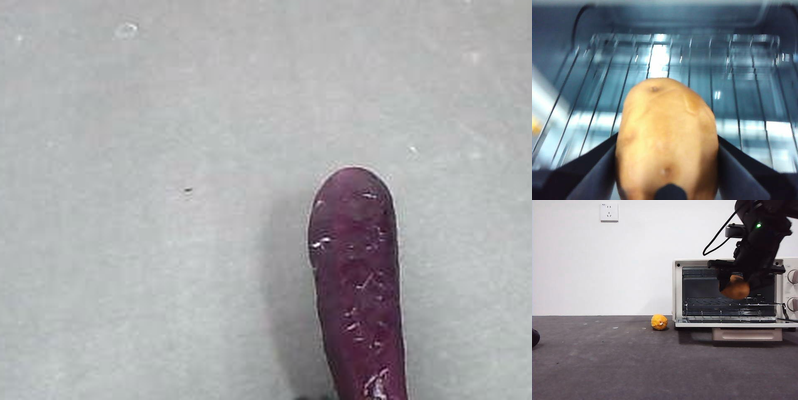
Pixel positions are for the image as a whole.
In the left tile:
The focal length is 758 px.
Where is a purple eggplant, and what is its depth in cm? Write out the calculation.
Location: (360, 293)
Edges: (321, 326), (399, 319)
Size in the image = sqrt((399 - 321)^2 + (326 - 319)^2) = 78 px
Physical size: about 3.5 cm
Distance = focal length * physical size / size in the image = 758 * 3.5 / 78 = 34.0 cm
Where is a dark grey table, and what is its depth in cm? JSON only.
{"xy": [14, 201], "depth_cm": 44.2}
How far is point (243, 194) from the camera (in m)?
0.428
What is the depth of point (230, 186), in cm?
43.3
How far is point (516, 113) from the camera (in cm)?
44.0
